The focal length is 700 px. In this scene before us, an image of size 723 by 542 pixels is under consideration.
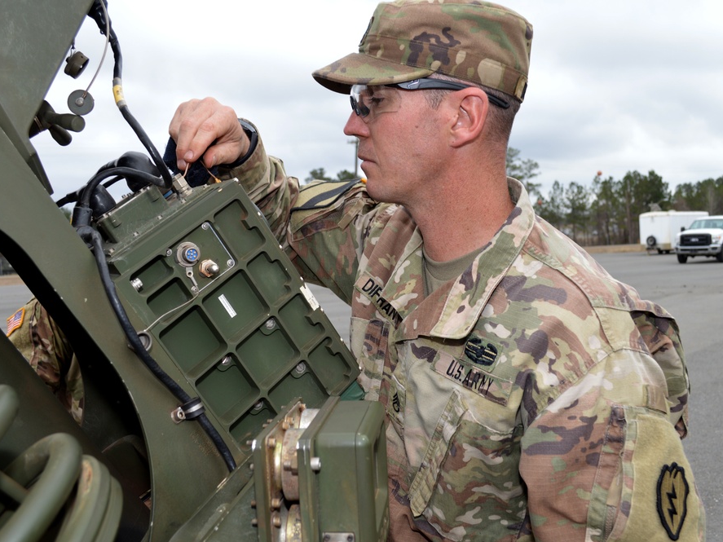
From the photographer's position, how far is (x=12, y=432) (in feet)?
4.87

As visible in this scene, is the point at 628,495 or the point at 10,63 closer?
the point at 10,63

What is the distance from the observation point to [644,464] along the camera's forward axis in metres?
1.71

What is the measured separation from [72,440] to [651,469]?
4.40 feet

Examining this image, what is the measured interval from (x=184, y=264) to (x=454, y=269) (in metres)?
1.01

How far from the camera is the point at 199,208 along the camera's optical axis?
5.75 feet

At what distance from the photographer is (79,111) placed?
1.65 m

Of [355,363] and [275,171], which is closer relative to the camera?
[355,363]

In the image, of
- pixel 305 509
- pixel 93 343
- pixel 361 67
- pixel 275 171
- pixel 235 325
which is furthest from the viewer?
pixel 275 171

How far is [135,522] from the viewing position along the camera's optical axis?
1.77m

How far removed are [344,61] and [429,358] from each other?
1.00m

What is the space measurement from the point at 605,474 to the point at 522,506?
1.24 ft

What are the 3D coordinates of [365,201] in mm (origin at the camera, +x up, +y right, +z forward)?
(289, 17, 2908)

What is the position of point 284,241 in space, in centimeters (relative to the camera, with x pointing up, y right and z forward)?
(12, -32, 286)

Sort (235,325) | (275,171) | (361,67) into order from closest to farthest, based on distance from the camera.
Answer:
(235,325), (361,67), (275,171)

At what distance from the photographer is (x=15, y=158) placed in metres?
1.34

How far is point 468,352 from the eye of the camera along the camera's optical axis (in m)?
2.05

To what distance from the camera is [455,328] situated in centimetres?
206

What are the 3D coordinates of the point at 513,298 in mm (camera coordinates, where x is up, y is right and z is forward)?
(-81, 449, 2046)

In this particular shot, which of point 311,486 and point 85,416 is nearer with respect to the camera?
point 311,486

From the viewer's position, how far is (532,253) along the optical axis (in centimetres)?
213

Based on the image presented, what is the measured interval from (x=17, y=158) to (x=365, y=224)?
161 cm

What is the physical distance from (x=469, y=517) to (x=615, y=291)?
2.59 ft
